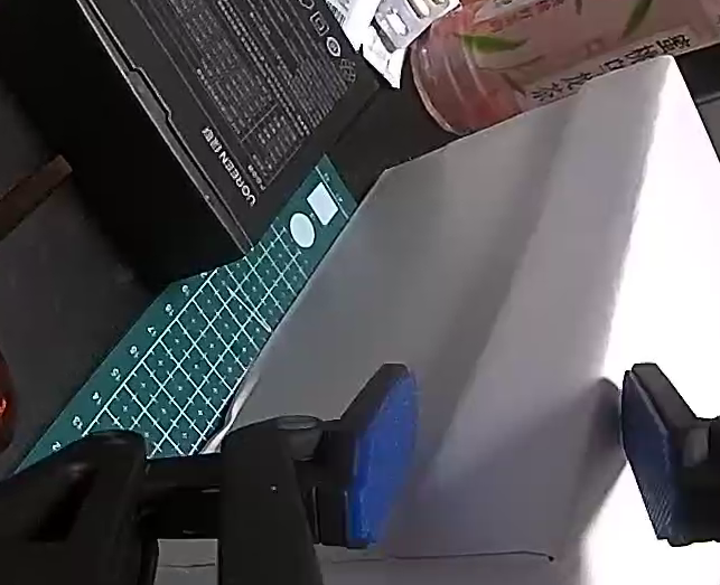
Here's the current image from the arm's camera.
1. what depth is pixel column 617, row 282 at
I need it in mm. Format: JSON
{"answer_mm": 173}
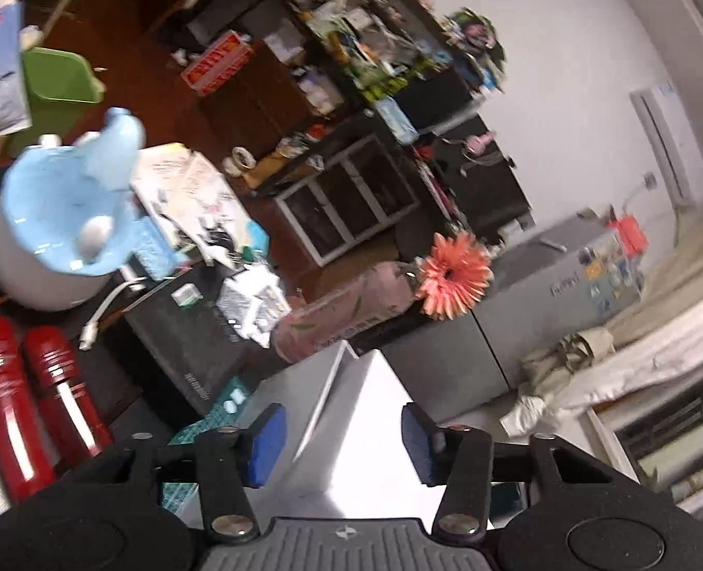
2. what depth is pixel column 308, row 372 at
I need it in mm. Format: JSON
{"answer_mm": 345}
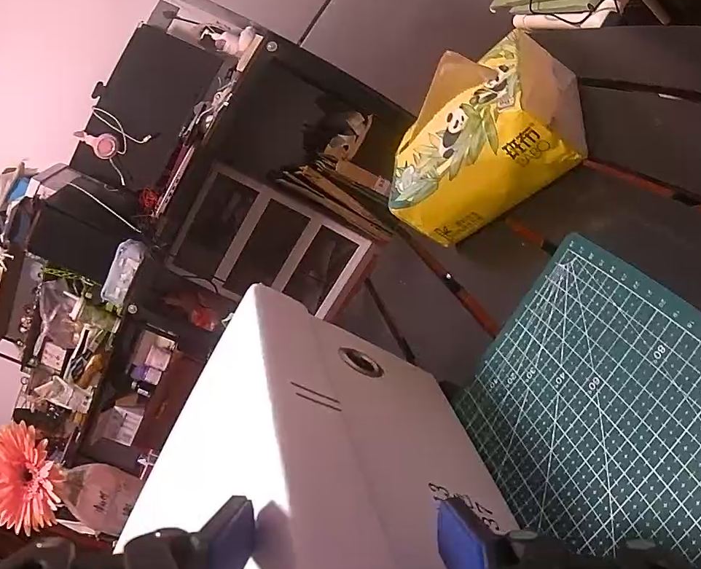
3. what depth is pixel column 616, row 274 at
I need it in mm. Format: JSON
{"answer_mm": 240}
